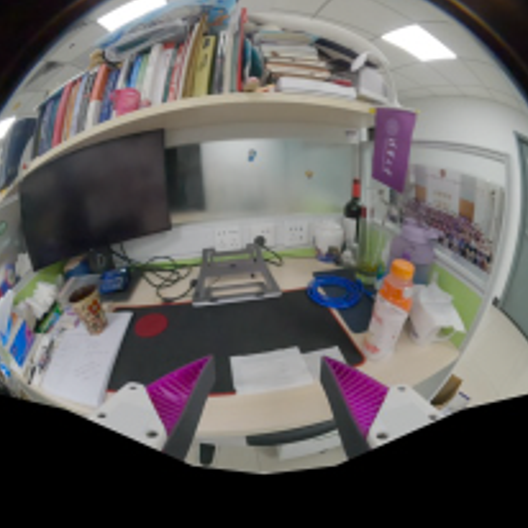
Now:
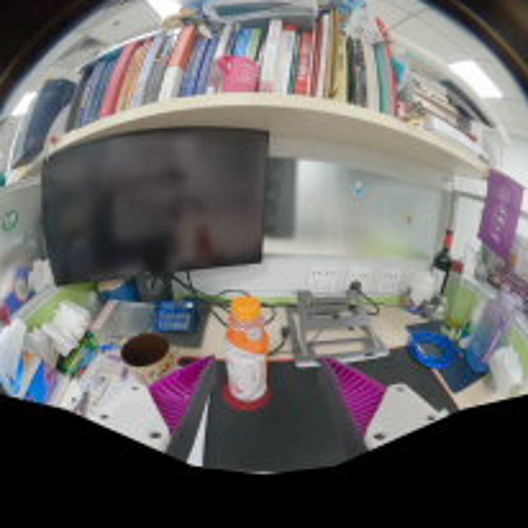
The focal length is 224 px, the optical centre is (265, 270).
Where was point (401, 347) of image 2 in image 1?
[297, 289]
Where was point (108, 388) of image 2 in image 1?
[66, 334]
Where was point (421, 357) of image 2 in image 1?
[320, 298]
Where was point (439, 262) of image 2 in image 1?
[350, 211]
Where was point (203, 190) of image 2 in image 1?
[121, 182]
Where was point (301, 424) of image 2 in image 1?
[184, 346]
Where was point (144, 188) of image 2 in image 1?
[83, 189]
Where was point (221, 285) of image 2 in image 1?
[150, 253]
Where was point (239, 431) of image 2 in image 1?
[140, 351]
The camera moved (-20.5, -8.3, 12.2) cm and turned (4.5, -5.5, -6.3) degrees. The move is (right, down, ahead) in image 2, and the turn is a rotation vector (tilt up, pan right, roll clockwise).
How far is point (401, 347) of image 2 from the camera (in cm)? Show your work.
Same point in image 1: (297, 289)
Lens distortion: too large to triangulate
Depth by eye ~ 46.7 cm
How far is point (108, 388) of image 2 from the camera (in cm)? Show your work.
Same point in image 1: (66, 334)
Lens distortion: too large to triangulate
Depth by eye ~ 30.8 cm
